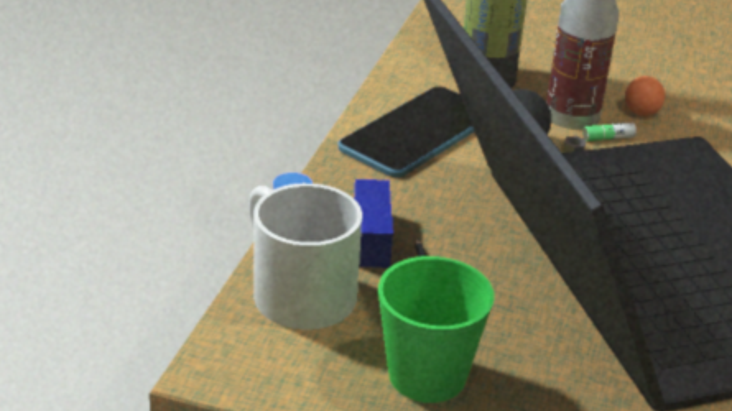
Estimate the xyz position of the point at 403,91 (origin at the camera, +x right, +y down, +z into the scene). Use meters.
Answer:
(0.038, -0.115, 1.252)

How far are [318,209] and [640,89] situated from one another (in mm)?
406

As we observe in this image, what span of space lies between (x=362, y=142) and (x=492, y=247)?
7.16 inches

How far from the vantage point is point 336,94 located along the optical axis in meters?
2.49

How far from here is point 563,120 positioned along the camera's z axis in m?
1.21

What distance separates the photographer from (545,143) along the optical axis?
2.655 feet

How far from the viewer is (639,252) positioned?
1.02m

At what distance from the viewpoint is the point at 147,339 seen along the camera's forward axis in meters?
1.86

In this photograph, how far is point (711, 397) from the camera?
0.89 metres

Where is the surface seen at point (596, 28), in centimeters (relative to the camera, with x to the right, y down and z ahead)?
(21.3, -16.3, 114.5)

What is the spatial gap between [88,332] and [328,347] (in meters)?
1.02

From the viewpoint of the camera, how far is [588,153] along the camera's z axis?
1.15 metres

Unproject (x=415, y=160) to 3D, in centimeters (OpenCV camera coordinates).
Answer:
(4.5, -4.1, 113.1)

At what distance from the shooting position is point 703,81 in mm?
1304

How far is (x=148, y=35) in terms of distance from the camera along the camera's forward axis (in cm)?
265.6
